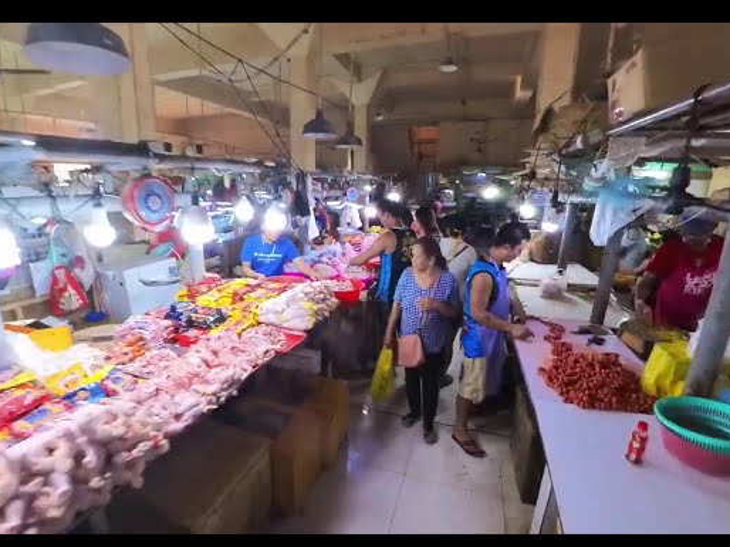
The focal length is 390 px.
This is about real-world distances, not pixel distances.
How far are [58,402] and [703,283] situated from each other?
5638mm

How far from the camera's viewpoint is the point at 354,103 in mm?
12388

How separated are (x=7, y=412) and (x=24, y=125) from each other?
1487 cm

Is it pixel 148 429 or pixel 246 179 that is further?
pixel 246 179

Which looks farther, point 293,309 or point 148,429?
point 293,309

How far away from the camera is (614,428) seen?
2407 mm

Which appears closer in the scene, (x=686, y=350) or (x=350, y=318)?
(x=686, y=350)

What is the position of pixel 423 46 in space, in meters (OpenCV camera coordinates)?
(1.43, -5.61, 9.77)

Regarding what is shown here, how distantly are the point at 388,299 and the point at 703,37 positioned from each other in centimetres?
428

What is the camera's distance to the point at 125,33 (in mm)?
6456

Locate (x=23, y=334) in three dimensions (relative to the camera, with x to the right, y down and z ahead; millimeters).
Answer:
(-2783, 497, 3049)

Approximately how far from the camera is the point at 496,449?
4.23 meters

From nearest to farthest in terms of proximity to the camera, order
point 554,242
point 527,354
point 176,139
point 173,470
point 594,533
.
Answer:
point 594,533, point 173,470, point 527,354, point 554,242, point 176,139

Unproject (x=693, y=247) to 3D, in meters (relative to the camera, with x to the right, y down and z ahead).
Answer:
(3.42, -0.26, 4.21)

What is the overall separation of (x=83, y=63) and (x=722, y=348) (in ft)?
13.2

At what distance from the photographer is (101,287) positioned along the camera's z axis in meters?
6.62

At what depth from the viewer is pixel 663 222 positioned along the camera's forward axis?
211 inches

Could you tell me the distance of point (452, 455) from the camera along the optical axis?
161 inches

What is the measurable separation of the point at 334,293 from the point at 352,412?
1.50m

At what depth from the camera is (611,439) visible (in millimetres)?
2299

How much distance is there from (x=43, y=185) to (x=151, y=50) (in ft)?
26.9

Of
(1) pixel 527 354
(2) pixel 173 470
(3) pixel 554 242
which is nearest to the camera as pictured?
(2) pixel 173 470

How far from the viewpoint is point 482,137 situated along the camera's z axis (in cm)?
1584
